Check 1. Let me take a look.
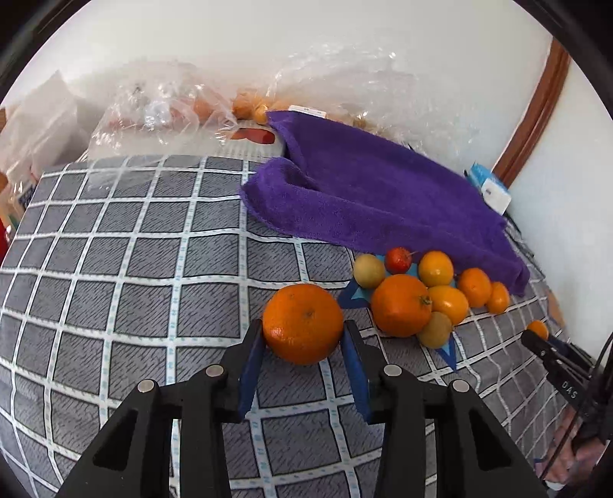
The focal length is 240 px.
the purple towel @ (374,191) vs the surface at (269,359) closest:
The surface at (269,359)
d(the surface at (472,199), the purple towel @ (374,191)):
22 cm
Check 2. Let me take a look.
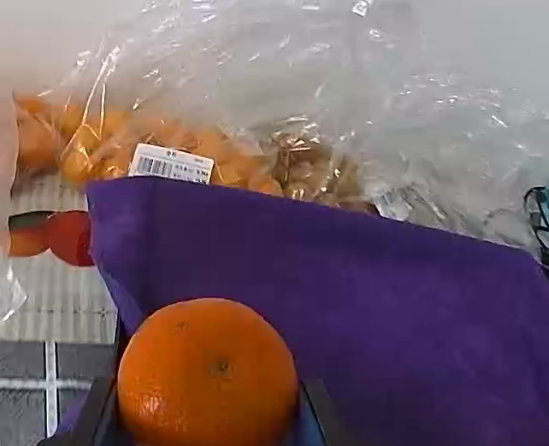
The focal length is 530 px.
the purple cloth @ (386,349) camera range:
33 cm
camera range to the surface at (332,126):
43 cm
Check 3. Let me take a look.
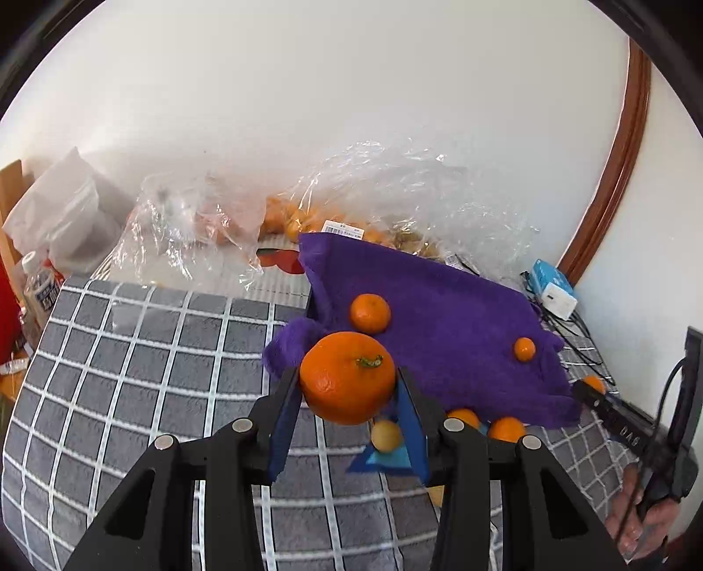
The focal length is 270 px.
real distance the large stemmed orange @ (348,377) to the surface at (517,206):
57 cm
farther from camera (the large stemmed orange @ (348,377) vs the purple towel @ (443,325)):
The purple towel
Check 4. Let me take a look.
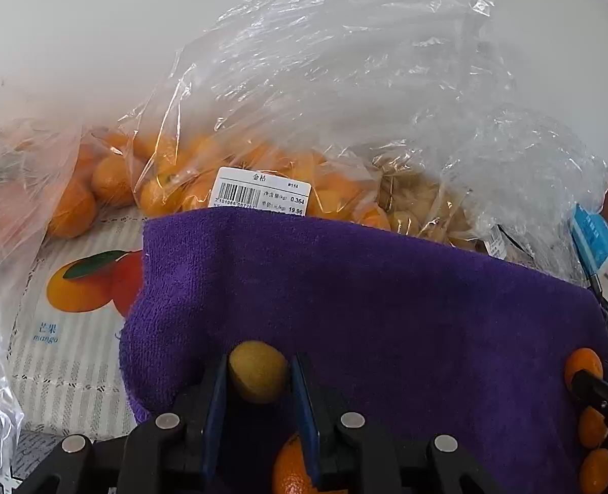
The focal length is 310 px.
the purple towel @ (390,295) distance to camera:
17 cm
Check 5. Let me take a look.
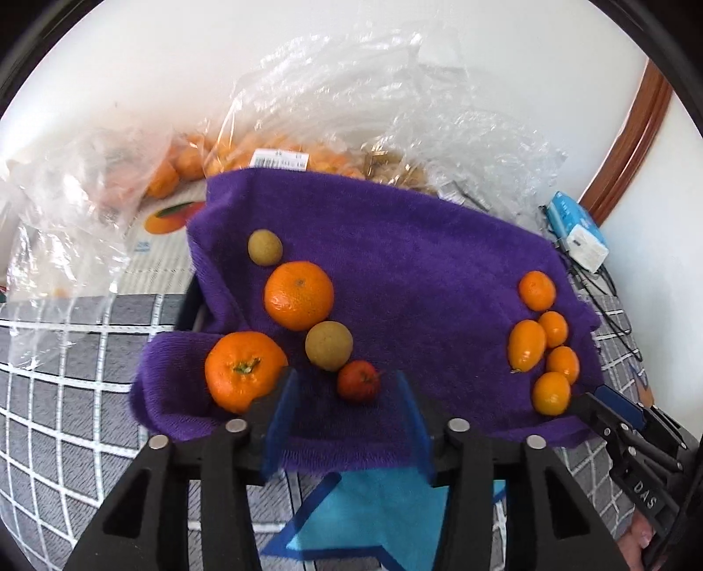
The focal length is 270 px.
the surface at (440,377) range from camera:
16 cm
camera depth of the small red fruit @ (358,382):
13 cm
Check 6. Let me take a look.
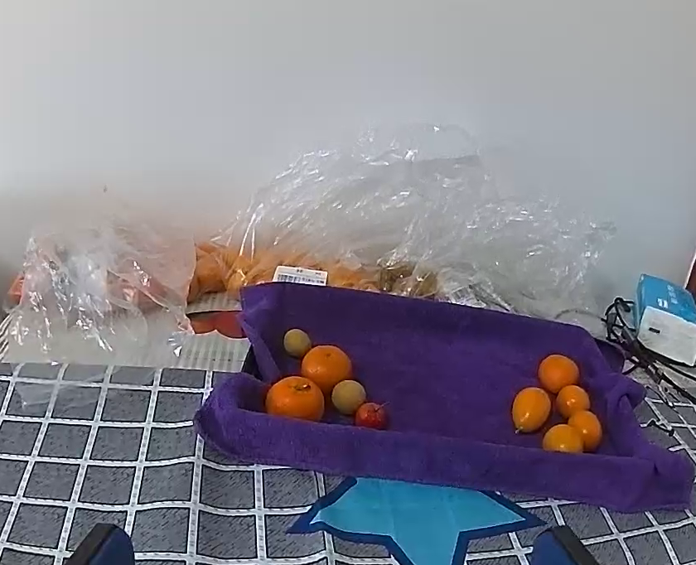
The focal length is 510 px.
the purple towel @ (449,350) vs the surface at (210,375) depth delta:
9 cm
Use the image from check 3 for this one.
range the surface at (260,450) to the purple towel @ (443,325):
29 cm
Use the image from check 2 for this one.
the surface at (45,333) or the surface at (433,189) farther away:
The surface at (433,189)
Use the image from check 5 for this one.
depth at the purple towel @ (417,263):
22 cm
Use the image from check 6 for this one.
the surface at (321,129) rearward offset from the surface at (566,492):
25 cm
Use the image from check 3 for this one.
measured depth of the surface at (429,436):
7 cm
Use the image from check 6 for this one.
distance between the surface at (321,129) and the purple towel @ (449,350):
29 cm
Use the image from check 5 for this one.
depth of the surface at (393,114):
25 cm
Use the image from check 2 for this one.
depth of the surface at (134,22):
35 cm
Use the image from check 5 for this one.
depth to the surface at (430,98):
23 cm
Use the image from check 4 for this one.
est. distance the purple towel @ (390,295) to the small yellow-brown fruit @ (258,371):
9 cm
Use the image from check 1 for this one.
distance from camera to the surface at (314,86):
31 cm
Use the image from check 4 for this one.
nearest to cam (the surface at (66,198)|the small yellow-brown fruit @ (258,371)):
The small yellow-brown fruit @ (258,371)
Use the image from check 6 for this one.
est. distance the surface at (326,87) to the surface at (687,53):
52 cm
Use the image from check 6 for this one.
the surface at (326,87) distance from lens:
56 cm
